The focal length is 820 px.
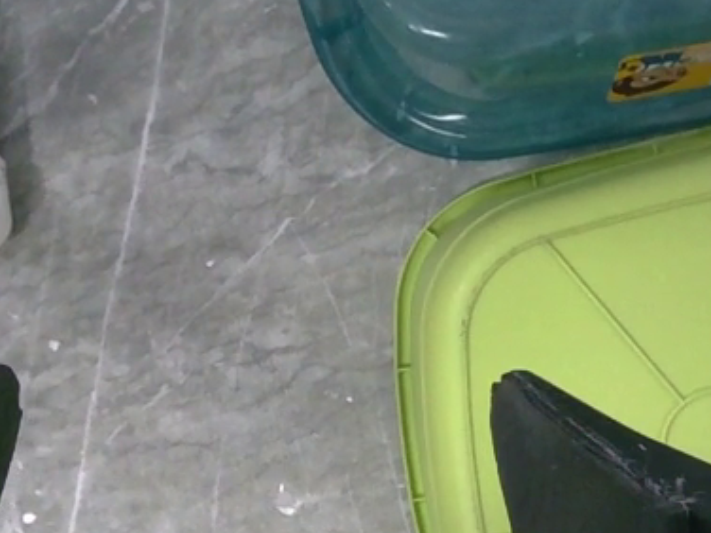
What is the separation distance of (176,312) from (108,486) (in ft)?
0.326

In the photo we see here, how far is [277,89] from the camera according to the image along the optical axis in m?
0.401

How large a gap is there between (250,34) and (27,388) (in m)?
0.219

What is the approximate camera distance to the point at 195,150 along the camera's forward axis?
409 millimetres

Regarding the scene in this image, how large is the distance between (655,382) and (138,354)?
9.72 inches

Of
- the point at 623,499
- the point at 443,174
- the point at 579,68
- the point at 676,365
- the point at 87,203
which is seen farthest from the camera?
the point at 87,203

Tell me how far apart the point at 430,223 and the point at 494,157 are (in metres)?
0.041

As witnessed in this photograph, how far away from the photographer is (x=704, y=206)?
0.289 m

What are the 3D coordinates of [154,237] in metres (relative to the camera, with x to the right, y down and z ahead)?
(-0.104, -0.015, 0.412)

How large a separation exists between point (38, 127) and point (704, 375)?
13.27 inches

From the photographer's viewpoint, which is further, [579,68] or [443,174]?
[443,174]

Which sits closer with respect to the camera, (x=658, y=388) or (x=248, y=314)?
(x=658, y=388)

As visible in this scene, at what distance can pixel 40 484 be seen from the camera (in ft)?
1.389

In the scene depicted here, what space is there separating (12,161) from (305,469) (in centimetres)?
22.6

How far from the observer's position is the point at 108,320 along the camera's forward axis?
0.417 meters

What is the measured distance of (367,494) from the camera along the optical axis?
0.390 m

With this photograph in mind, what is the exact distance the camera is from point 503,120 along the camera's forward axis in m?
0.373

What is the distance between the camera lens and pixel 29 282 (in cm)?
42.6

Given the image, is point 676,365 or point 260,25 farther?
point 260,25

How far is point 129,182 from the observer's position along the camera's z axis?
1.362 feet

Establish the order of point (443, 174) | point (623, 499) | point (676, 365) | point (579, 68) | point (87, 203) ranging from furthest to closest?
point (87, 203), point (443, 174), point (579, 68), point (676, 365), point (623, 499)

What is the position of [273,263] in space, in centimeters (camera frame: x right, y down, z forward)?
(-4.1, -0.1, 40.1)

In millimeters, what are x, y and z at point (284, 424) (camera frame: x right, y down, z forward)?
(-36, 77, 399)
